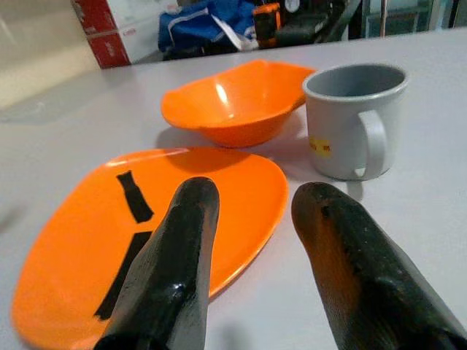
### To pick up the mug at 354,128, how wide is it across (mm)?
70

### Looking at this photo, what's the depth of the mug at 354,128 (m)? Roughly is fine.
0.22

